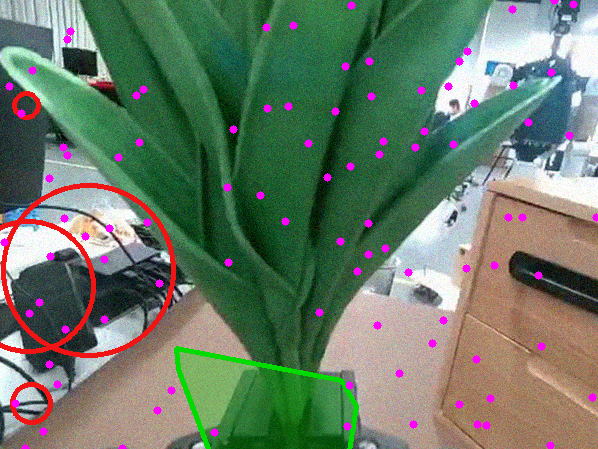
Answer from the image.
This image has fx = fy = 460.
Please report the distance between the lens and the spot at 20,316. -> The depth is 67.5 centimeters.
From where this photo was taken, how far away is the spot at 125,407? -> It's roughly 56.8 centimeters from the lens.
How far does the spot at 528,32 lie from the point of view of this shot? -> Close to 547.6 centimeters.
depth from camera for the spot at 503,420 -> Depth: 49.6 centimeters.
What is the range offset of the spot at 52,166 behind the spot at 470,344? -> 401.3 centimeters more distance.
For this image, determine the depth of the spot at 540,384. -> 45.5 centimeters or so.
